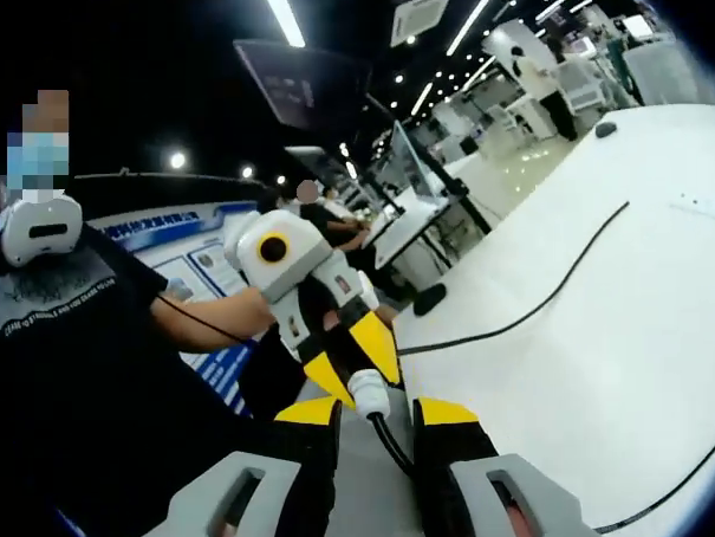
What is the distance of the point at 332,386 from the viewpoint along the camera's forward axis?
0.471 feet

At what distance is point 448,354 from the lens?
15.90 inches

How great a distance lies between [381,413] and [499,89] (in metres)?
6.261

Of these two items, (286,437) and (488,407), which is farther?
(488,407)

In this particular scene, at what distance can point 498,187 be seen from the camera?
189.2cm

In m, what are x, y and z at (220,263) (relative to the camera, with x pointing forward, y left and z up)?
(2.057, 1.259, 0.059)

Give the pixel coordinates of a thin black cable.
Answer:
(390, 437)

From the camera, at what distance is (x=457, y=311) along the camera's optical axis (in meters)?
0.481

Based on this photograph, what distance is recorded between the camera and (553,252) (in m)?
0.359

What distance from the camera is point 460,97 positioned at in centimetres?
450.0

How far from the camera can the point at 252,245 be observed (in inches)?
7.32

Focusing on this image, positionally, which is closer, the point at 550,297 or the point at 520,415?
the point at 520,415

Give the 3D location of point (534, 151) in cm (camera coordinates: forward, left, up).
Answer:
(294.3, -279.7, 190.9)

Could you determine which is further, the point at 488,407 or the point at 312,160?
the point at 312,160

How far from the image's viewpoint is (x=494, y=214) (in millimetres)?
1838

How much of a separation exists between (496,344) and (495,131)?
216.63 inches

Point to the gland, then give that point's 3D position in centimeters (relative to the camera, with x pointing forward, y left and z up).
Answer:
(368, 393), at (12.1, -0.5, -6.6)

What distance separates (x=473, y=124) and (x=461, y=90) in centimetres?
95.0

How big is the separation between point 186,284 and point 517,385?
2.008 m
